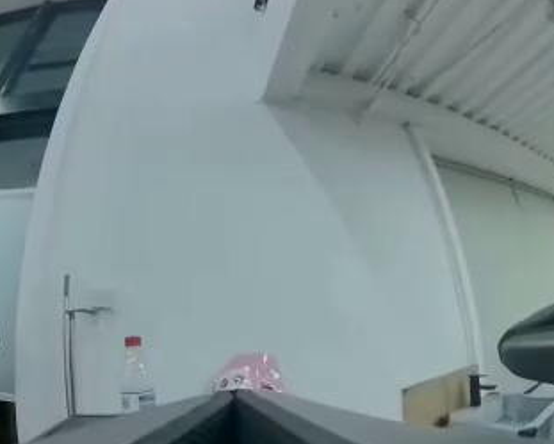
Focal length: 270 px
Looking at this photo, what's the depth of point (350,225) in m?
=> 1.38m.
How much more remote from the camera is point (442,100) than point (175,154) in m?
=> 0.79m.
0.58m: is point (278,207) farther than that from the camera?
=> Yes.
